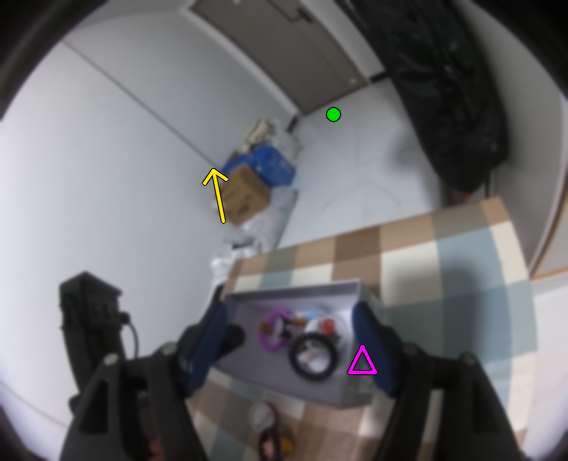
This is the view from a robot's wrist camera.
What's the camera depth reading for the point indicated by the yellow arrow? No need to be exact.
1.3 meters.
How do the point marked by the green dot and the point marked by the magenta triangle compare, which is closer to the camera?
The point marked by the magenta triangle.
